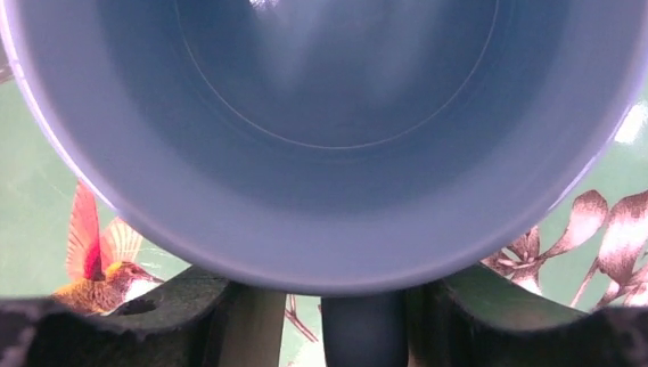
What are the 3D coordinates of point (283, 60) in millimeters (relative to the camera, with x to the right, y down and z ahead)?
(-10, -32, 126)

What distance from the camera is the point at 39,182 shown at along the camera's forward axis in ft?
0.56

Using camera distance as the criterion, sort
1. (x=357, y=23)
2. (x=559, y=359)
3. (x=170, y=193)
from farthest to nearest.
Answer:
(x=357, y=23)
(x=170, y=193)
(x=559, y=359)

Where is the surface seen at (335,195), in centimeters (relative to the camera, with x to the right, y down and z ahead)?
(0.2, 0.2, 9.1)

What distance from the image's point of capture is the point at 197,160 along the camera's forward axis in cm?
8.5

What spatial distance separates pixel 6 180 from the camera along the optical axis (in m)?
0.17

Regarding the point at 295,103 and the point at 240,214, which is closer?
the point at 240,214

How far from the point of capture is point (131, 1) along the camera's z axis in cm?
9.1

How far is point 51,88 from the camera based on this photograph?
0.222ft

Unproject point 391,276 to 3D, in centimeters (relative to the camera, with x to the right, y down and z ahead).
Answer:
(1.0, 1.3, 7.2)

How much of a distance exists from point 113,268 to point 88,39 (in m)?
0.12

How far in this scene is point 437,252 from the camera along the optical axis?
0.07 m

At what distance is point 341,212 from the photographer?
0.08 meters

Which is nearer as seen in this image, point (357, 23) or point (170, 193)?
point (170, 193)

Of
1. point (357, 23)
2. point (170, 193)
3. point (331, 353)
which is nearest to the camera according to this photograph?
point (170, 193)

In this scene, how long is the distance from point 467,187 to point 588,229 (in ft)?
0.38

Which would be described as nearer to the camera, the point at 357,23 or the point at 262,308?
the point at 262,308

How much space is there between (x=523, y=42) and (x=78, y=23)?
0.08m

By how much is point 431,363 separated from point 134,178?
0.05 m

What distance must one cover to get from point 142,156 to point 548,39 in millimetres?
70

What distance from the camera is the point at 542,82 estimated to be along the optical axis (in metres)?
0.08

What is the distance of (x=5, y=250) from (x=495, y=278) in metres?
0.17

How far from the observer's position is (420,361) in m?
0.09
